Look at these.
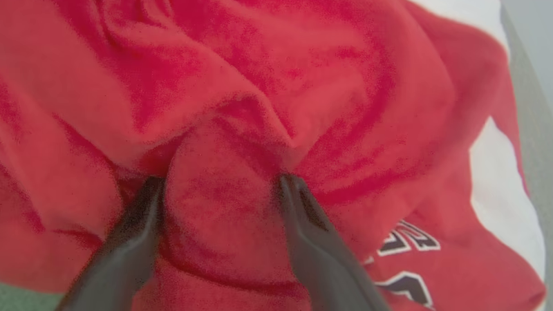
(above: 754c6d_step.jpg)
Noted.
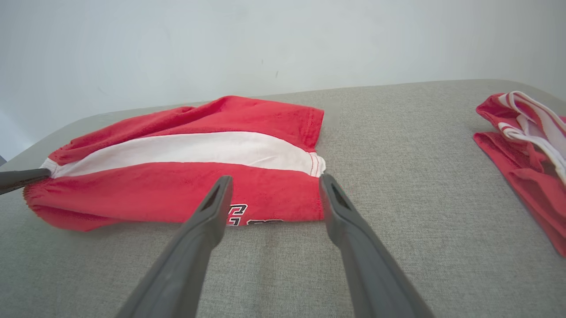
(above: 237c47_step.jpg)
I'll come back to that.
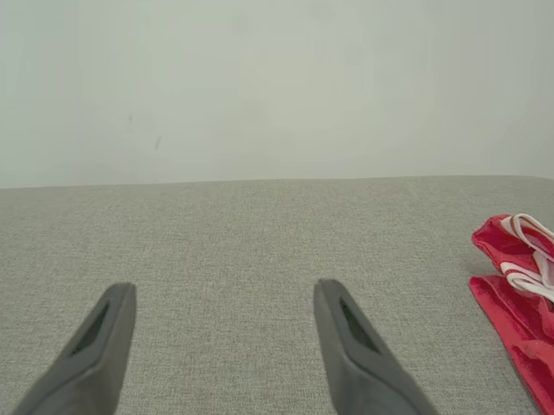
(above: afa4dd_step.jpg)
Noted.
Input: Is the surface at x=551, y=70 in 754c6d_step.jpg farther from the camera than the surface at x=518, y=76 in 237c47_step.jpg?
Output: nope
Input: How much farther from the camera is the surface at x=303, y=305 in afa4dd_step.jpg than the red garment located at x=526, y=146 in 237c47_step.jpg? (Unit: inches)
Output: 3.8 inches
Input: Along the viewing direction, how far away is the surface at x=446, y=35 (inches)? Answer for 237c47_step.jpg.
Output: 18.1 inches
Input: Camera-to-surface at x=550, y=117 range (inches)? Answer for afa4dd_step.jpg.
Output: 24.7 inches
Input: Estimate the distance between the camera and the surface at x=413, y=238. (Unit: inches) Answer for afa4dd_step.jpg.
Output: 13.9 inches
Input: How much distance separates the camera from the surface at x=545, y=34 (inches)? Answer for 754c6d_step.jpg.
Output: 13.9 inches
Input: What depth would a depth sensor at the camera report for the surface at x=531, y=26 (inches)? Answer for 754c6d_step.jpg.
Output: 14.0 inches
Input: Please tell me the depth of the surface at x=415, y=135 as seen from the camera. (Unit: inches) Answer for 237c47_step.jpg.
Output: 9.6 inches
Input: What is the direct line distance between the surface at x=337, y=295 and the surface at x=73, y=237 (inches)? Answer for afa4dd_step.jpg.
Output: 12.0 inches
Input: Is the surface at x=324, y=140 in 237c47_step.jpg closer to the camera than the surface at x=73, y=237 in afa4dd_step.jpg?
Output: yep
